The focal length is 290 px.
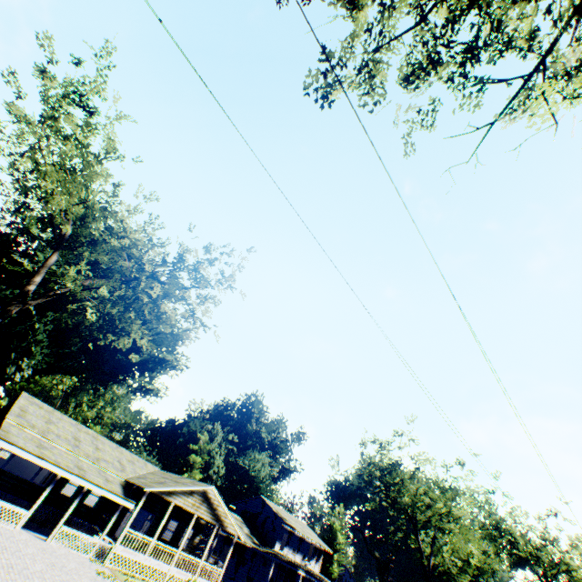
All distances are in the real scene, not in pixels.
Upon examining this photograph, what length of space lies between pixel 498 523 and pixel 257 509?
42244 millimetres

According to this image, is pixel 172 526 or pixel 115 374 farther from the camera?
pixel 115 374

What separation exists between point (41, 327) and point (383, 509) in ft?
280

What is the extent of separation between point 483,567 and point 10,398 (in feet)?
359

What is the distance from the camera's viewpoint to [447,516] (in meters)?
34.9

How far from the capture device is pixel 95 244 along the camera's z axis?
21.2 m

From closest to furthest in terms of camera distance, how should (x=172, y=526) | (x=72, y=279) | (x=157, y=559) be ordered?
(x=72, y=279) → (x=157, y=559) → (x=172, y=526)

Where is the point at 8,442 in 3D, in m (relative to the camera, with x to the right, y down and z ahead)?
(-17.18, 9.21, 17.70)

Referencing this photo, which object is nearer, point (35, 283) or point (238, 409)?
point (35, 283)

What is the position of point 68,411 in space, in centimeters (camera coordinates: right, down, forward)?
(-5253, 2847, 6875)

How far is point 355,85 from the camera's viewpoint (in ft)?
33.5

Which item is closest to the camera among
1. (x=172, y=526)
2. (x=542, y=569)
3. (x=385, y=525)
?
(x=172, y=526)

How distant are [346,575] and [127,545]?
266ft

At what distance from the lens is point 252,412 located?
6406 centimetres

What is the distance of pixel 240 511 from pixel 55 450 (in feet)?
109

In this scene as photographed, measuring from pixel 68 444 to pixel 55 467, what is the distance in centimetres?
490

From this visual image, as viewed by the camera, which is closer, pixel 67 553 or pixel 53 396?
pixel 67 553

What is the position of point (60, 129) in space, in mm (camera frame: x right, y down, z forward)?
(-13541, -9482, 17094)

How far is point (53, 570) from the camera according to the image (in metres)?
14.2

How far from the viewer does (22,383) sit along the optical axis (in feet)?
213

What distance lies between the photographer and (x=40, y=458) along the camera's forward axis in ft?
60.8

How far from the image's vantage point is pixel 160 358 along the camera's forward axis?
5225 centimetres

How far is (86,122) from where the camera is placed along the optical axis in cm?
1725
